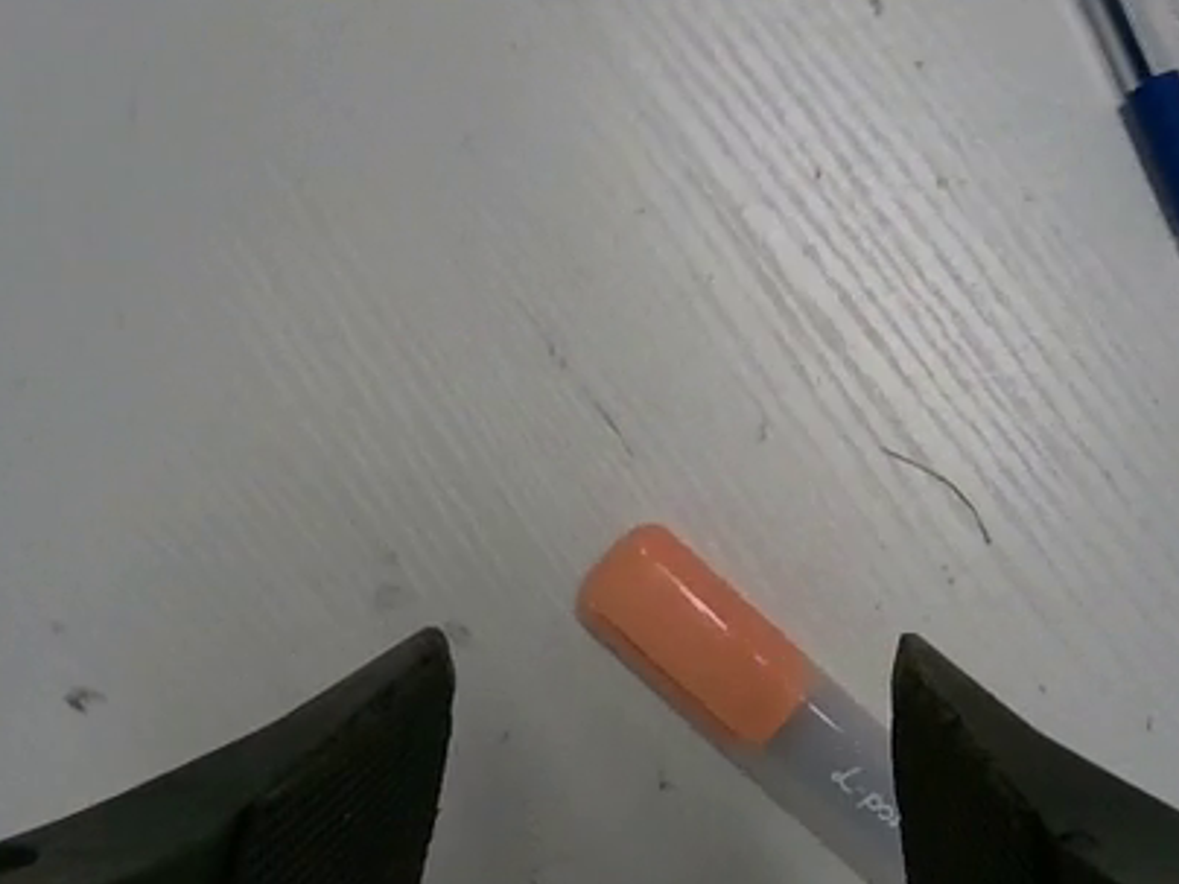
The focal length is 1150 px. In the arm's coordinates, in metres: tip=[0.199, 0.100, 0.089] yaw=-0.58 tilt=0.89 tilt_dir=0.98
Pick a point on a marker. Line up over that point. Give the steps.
Marker: at (678, 625)
Where the gripper would land: (679, 624)
Offset right in the picture ≈ -0.001 m
Offset up in the picture ≈ -0.001 m
Picture right, in the arm's axes = (cos(yaw), sin(yaw)) = (cos(-0.58), sin(-0.58)) = (0.836, -0.548)
Picture up, in the arm's axes = (-sin(yaw), cos(yaw)) = (0.548, 0.836)
Move = offset right × picture right + offset up × picture up = -0.001 × (0.836, -0.548) + (-0.001) × (0.548, 0.836) = (-0.001, 0.000) m
New position = tip + move = (0.199, 0.100) + (-0.001, 0.000) = (0.198, 0.100) m
Length of the move = √((-0.001)² + 0.000²) = 0.001 m
Lined up before the move (within 0.02 m)? 0.001 < 0.02, so yes
